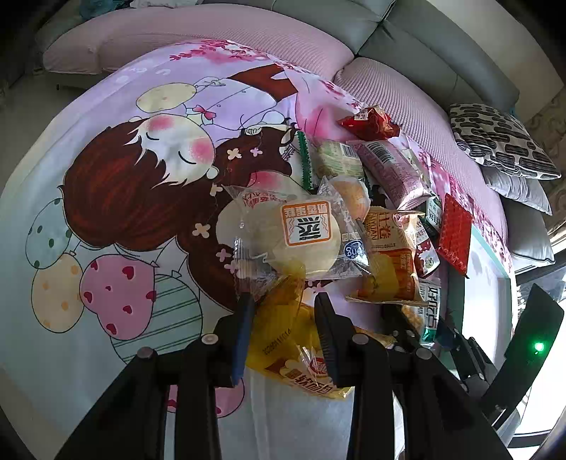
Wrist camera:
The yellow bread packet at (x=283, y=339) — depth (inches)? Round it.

4

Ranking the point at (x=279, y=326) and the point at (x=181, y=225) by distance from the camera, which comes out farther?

point at (x=181, y=225)

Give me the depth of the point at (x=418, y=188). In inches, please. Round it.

8

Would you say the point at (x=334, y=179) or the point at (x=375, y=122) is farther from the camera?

point at (x=375, y=122)

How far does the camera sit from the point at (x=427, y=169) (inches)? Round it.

12

